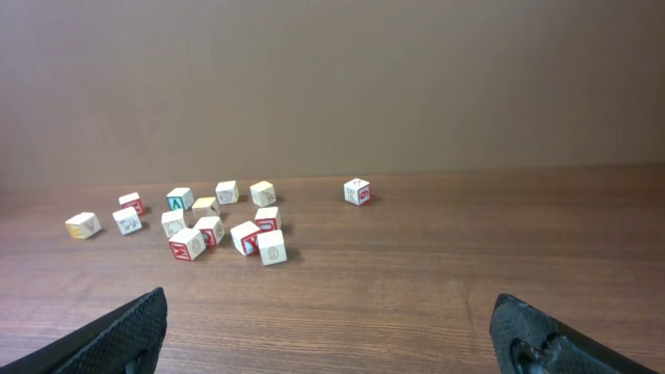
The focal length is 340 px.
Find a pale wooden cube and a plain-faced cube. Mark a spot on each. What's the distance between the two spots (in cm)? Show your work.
Pale wooden cube: at (209, 224), depth ≈ 46.5 cm
Plain-faced cube: at (84, 226), depth ≈ 52.4 cm
Difference across the image ≈ 21.9 cm
Depth difference = 52.4 − 46.5 = 5.9 cm
Distance = √(difference across the image² + depth difference²) = √(21.9² + 5.9²) = 22.7 cm
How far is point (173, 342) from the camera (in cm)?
32.6
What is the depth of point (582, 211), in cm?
45.1
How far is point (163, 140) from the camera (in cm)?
66.7
